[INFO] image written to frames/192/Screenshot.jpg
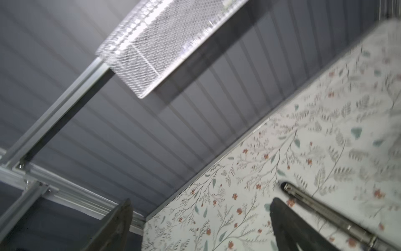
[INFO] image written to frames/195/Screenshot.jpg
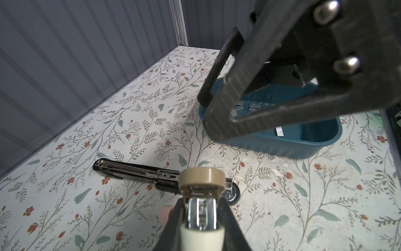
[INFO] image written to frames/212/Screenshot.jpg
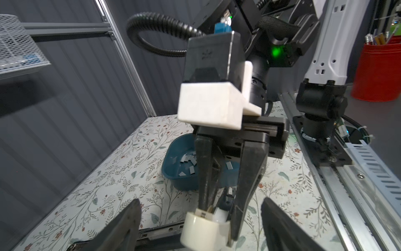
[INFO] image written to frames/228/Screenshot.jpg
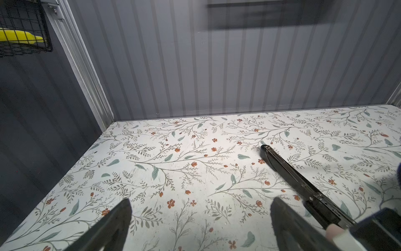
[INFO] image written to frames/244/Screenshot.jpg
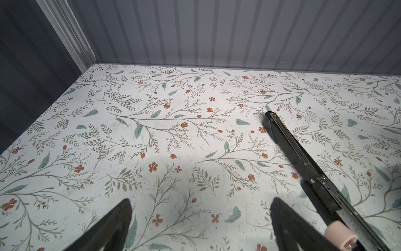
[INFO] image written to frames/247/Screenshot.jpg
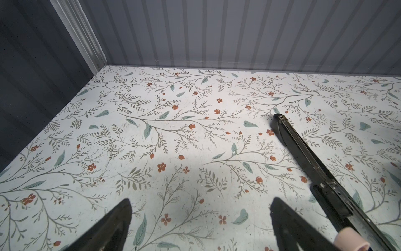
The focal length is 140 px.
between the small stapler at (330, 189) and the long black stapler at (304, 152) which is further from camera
the long black stapler
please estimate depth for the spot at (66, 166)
260 mm
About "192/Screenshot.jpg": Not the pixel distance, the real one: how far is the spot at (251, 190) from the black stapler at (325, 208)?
162 mm
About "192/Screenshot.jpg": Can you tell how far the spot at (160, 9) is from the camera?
250 mm
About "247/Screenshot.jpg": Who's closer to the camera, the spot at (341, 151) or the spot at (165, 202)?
the spot at (165, 202)
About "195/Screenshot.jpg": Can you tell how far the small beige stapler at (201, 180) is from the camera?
71 mm
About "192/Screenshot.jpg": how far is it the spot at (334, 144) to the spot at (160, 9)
471 mm
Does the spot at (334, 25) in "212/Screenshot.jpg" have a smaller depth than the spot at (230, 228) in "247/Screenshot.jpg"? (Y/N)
N
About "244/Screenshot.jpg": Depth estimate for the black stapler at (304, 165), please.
234 mm
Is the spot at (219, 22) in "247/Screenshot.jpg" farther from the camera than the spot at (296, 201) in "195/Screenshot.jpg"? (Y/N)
Y
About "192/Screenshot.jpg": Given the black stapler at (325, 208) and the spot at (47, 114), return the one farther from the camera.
the spot at (47, 114)
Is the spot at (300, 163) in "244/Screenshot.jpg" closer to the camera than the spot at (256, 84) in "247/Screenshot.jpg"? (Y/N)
Y
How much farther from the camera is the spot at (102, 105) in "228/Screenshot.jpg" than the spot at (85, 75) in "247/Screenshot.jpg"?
79 mm
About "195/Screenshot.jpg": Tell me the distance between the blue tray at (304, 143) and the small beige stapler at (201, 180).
218 mm
